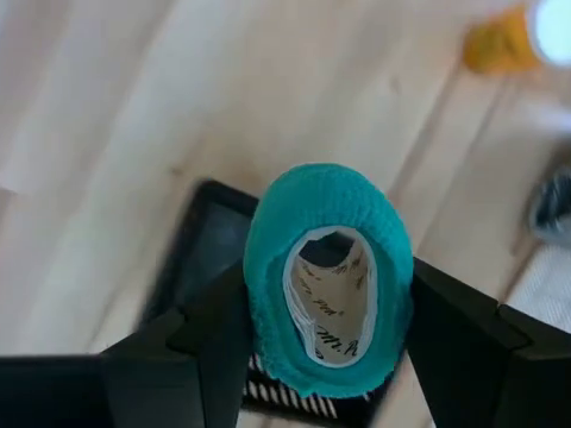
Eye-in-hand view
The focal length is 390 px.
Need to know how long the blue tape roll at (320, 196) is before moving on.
around 0.058 meters
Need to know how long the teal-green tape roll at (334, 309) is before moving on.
around 0.058 meters
